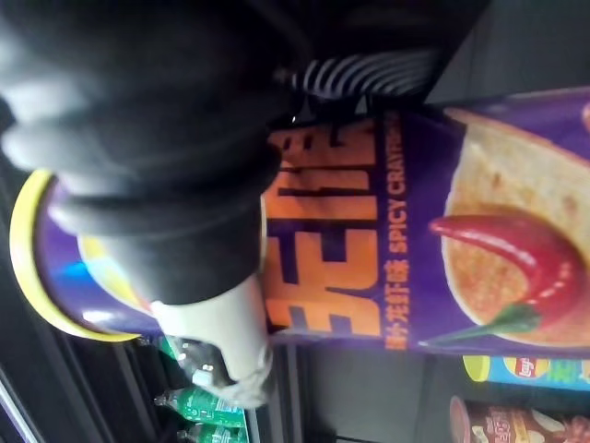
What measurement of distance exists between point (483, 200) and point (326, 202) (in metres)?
0.039

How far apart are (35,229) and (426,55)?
0.434 feet

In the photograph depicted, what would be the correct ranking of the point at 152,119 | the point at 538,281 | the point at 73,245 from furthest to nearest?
the point at 73,245 > the point at 538,281 > the point at 152,119

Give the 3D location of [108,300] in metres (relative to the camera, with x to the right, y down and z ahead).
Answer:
(-0.063, 0.024, 0.099)

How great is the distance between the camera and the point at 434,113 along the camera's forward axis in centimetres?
7.6

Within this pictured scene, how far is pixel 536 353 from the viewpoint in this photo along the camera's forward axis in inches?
2.99

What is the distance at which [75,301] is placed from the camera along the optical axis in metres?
0.101

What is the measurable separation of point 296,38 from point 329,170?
0.034 metres

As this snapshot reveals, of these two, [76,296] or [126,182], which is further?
[76,296]

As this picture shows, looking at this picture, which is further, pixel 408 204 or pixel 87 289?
pixel 87 289

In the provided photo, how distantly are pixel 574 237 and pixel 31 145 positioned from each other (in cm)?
11.4

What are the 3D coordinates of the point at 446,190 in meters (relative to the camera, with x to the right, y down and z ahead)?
(0.042, -0.011, 0.072)

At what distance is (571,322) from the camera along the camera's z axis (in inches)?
2.72

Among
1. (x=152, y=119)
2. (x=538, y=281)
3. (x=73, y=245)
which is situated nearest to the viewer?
(x=152, y=119)

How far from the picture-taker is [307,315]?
0.084 m

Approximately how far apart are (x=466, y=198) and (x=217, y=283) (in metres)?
0.066

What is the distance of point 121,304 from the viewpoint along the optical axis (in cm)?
9.9

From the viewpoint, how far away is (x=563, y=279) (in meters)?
0.066

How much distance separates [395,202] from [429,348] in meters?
0.044

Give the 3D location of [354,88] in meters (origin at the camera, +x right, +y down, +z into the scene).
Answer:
(0.019, -0.041, 0.080)

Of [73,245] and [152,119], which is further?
[73,245]

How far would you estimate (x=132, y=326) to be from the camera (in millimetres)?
102

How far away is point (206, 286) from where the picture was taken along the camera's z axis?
6.4 cm
